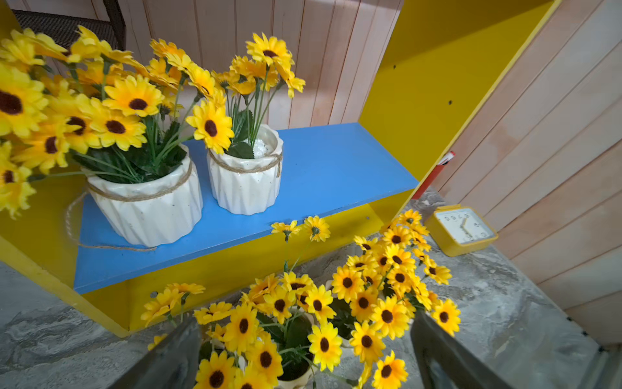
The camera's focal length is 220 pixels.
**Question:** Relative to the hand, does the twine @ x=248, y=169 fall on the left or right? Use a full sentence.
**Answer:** The lateral correction needed for the twine @ x=248, y=169 is to the left.

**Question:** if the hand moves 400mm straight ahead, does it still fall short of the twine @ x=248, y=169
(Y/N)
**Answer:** N.

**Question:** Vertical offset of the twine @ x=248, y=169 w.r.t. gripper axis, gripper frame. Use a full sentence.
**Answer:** The gripper's vertical error to the twine @ x=248, y=169, expressed in its own frame, is 9mm up.

